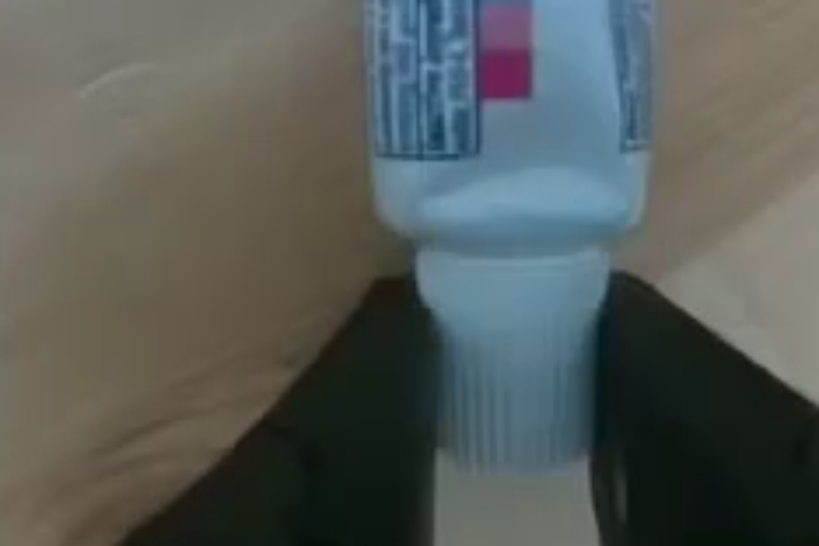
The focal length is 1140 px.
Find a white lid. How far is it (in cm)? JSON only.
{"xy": [516, 306], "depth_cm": 8.9}
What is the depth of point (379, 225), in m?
0.099
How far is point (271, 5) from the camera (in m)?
0.097
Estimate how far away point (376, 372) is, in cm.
8.2
